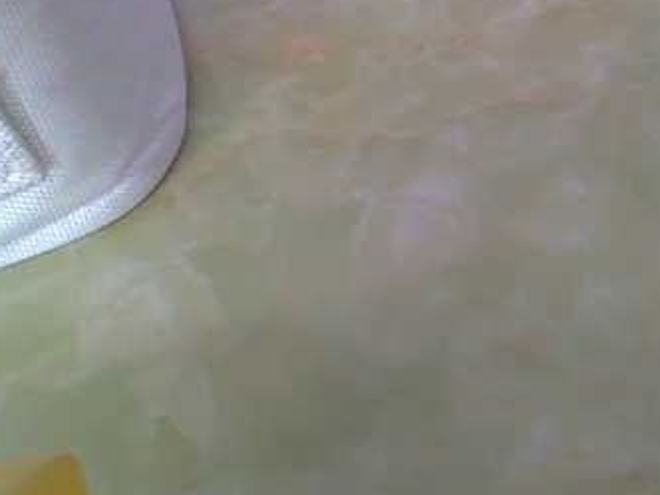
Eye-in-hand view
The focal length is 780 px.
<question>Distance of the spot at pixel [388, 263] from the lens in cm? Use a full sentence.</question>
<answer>The depth at the spot at pixel [388, 263] is 19.4 cm.</answer>
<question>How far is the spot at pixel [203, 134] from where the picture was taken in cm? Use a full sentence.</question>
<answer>From where the picture was taken, the spot at pixel [203, 134] is about 23.3 cm away.</answer>
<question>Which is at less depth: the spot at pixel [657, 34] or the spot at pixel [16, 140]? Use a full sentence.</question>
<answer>Between the spot at pixel [657, 34] and the spot at pixel [16, 140], the one that comes first in depth is the spot at pixel [16, 140].</answer>
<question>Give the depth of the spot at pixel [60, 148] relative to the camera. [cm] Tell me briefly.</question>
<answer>The depth of the spot at pixel [60, 148] is 19.3 cm.</answer>
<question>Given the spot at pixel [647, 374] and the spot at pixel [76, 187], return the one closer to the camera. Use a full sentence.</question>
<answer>The spot at pixel [647, 374] and the spot at pixel [76, 187] differ in depth, and the closer of them is the spot at pixel [647, 374].</answer>
